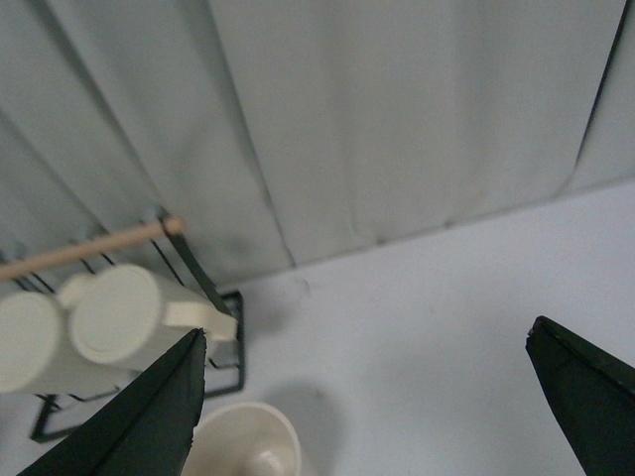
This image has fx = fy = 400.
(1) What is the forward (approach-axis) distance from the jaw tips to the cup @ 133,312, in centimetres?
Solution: 16.4 cm
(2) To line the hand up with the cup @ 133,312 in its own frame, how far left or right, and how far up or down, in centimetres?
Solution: left: 15.4 cm, then down: 13.3 cm
